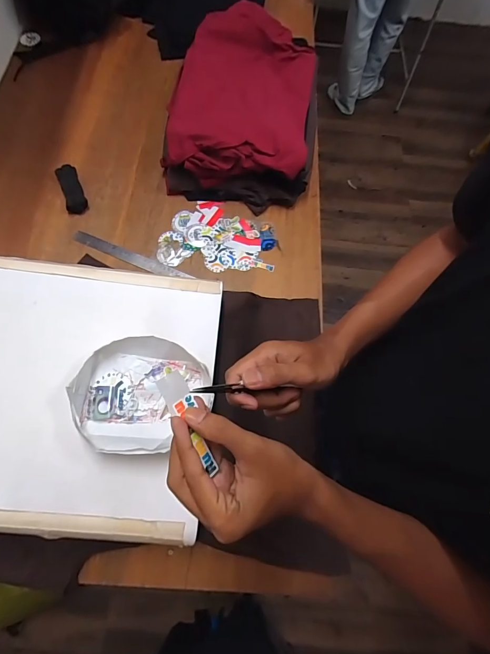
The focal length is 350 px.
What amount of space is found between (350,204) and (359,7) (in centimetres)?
88.0

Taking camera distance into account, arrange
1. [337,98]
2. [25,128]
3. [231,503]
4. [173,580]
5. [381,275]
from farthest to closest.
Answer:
[337,98], [381,275], [25,128], [173,580], [231,503]

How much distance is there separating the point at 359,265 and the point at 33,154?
4.714 ft

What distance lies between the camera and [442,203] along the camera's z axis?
1941 mm

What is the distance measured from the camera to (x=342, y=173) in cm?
192.4

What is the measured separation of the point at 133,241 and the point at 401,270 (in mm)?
610

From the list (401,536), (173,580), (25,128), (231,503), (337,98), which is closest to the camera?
(231,503)

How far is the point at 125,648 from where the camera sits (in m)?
1.23

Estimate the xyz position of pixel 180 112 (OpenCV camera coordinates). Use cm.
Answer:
(-15.9, -53.1, 83.9)

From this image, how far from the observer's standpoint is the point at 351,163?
1.96 m

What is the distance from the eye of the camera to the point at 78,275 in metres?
0.59

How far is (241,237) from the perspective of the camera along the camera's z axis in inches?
32.54

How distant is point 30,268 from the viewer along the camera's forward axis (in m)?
0.58

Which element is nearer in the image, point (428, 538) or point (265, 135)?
point (428, 538)

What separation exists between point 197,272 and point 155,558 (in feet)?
1.82

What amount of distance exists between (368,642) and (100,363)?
4.653 ft

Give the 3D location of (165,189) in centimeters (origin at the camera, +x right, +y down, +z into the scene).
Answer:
(-20.2, -34.9, 86.8)

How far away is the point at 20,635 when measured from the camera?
120.0 centimetres

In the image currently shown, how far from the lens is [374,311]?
0.40 m

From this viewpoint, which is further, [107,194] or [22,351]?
[107,194]

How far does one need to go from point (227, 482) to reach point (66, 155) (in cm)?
86.9

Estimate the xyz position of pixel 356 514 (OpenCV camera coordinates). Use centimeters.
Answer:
(9.6, 16.2, 31.7)

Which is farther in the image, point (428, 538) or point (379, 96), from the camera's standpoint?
point (379, 96)
